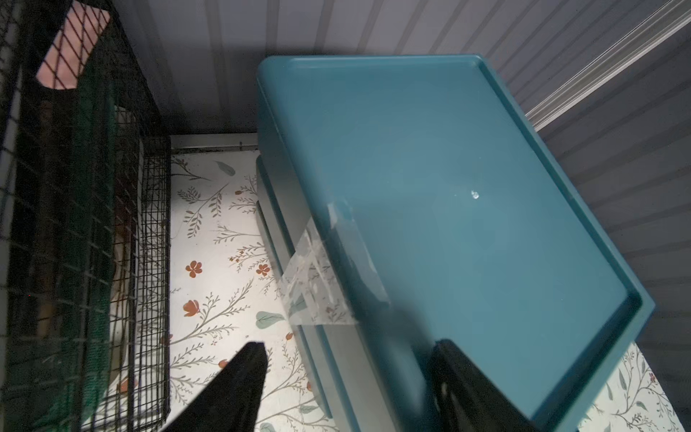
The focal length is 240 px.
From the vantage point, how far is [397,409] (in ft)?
0.281

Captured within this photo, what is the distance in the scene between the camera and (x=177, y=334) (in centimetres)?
24.9

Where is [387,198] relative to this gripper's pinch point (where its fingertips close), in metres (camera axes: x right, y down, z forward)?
(0.021, -0.058, 0.022)

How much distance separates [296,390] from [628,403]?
541 millimetres

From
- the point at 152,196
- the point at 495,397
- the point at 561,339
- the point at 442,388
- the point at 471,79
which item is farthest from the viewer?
the point at 152,196

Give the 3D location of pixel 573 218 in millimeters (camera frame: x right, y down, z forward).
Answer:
(151, 2, 159)

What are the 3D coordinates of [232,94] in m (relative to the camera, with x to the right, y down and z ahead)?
(-0.146, -0.149, 0.316)

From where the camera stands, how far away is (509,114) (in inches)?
7.15

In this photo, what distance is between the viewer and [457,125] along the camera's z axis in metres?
0.157

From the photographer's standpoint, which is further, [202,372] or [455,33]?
[455,33]

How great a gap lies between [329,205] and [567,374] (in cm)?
13.3

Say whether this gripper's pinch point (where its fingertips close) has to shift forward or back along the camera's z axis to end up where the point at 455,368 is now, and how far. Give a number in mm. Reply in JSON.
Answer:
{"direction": "back", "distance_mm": 19}

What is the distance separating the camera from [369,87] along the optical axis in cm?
14.3

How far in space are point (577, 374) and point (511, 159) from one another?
116 mm

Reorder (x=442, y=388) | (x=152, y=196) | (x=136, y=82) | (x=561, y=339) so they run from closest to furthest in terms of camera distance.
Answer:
(x=442, y=388) → (x=561, y=339) → (x=136, y=82) → (x=152, y=196)

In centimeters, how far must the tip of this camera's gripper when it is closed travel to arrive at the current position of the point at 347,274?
2.8

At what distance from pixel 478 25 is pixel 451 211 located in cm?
33.9

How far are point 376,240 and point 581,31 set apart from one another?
1.800 ft

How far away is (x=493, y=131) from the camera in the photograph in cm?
16.7

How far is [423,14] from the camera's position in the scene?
295 mm

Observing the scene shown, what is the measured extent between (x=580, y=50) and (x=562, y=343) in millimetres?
559

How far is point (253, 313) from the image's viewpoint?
0.906ft

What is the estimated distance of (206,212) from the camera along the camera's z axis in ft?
0.985

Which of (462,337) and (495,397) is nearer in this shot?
(495,397)

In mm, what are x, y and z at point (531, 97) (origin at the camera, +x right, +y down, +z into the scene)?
(408, -240, 523)

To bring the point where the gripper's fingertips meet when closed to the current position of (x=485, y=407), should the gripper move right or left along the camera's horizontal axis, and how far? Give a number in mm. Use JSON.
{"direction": "right", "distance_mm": 36}
